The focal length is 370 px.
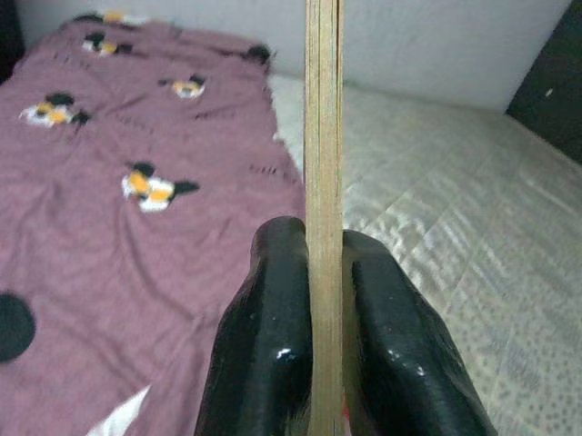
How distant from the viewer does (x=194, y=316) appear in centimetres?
44.3

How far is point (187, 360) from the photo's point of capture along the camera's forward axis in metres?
0.343

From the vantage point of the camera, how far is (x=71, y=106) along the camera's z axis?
0.768 m

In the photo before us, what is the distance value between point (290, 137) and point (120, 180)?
18.06 inches

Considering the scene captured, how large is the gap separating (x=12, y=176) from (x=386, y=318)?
26.84 inches

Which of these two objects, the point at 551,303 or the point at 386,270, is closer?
the point at 386,270

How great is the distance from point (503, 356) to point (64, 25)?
132.1cm

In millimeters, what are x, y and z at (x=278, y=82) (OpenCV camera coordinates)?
(-54, -466, 1264)

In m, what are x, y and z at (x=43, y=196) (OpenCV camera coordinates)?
(-0.373, -0.032, 0.547)

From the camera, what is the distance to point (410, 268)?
0.645 m

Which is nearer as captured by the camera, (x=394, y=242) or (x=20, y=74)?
(x=394, y=242)

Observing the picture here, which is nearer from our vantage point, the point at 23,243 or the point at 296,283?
the point at 296,283

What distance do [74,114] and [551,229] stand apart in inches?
43.21

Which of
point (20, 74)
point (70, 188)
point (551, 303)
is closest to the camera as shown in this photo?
point (70, 188)

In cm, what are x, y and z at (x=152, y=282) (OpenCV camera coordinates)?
(-18.2, 8.2, 47.2)

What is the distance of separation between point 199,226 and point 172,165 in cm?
17.5

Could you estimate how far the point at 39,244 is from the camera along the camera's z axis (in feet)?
1.573

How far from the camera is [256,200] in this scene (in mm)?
661

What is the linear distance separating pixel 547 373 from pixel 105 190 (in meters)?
0.720

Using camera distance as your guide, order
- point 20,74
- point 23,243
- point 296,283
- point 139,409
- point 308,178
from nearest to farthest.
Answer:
point 296,283, point 308,178, point 139,409, point 23,243, point 20,74

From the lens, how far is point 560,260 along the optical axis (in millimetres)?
778

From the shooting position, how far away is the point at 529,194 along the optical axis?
1.014m

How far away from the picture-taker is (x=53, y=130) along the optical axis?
2.271ft
